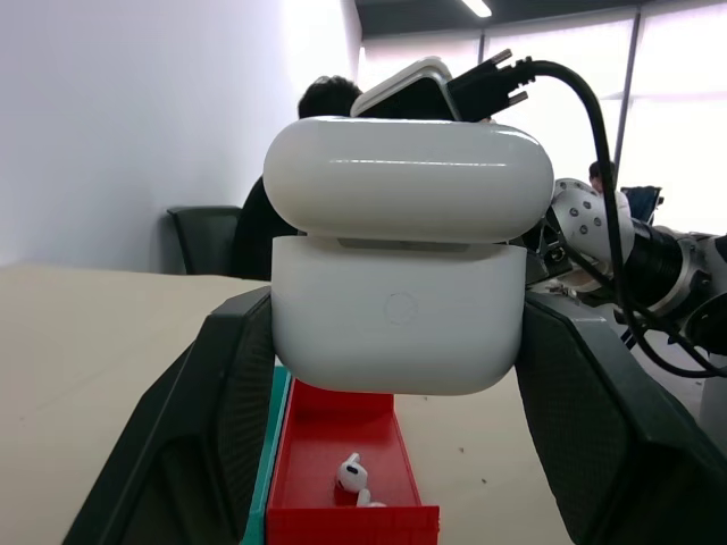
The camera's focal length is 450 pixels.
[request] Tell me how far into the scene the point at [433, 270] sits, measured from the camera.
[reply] Its depth is about 0.084 metres.
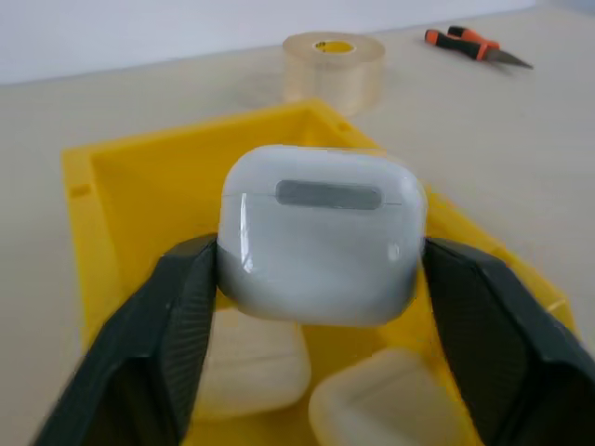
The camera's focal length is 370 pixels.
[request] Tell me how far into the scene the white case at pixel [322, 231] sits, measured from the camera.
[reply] Its depth is about 0.089 metres.
